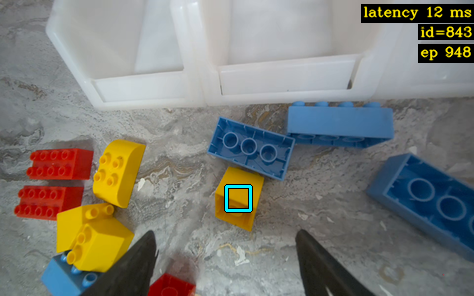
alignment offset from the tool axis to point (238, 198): 1 centimeter to the right, 0 centimeters up.
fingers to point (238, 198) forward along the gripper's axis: 3 centimeters.
